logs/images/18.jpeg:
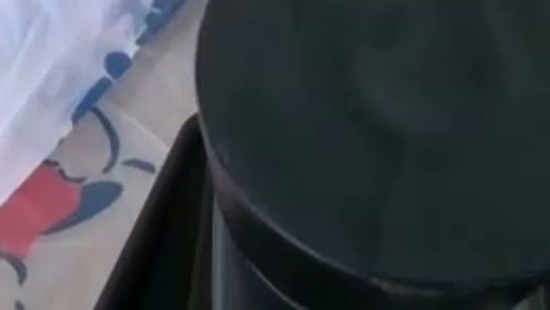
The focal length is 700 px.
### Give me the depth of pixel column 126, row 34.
201 millimetres

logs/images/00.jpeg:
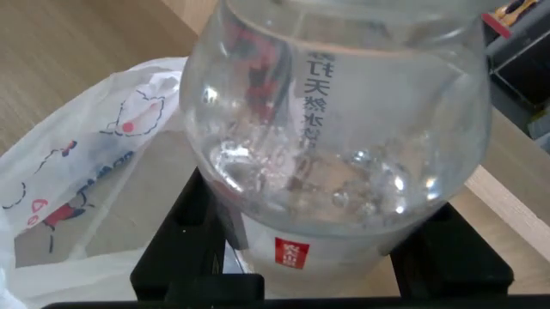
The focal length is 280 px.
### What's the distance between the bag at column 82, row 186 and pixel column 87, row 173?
15 millimetres

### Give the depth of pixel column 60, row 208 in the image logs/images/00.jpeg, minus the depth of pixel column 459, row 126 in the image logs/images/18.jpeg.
269 millimetres

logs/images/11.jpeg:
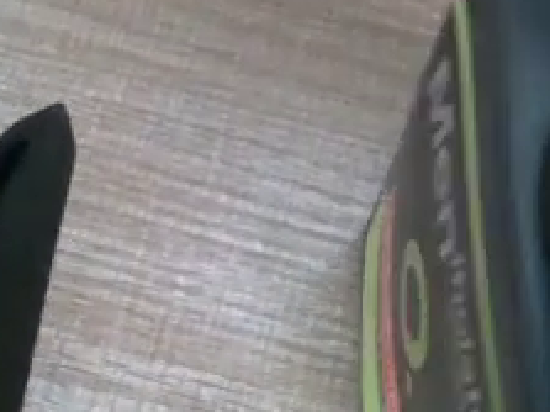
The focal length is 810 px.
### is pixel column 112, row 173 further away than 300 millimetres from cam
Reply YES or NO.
NO

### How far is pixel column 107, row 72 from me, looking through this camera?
169 millimetres

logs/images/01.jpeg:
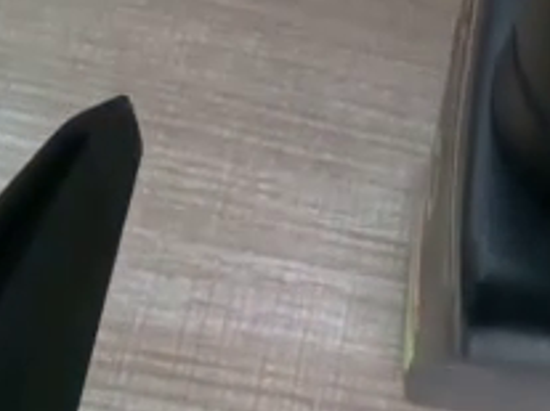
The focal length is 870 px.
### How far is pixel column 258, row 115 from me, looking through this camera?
209 millimetres

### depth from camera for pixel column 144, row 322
196 millimetres

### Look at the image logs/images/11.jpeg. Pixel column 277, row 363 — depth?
154 millimetres

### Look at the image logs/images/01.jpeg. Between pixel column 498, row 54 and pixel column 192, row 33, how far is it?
131 millimetres

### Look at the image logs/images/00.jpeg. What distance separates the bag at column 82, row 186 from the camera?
337 millimetres

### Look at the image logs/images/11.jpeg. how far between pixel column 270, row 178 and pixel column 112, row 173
32 millimetres

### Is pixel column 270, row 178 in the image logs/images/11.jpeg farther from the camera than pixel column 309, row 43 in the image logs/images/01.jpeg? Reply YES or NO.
NO

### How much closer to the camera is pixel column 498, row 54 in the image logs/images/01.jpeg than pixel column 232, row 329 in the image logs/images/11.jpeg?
59 millimetres

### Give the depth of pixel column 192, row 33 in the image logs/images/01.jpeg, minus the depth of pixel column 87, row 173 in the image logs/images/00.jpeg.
-123 millimetres

